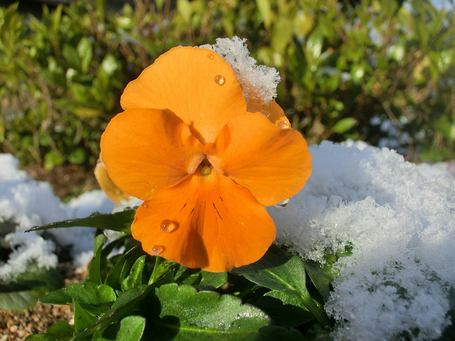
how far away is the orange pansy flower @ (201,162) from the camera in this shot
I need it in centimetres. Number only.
9.7

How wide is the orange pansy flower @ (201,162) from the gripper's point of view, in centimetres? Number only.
4.8

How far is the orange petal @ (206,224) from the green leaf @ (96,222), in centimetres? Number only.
3.9

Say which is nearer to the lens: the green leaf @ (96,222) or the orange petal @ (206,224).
orange petal

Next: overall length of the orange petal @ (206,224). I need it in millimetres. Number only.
30

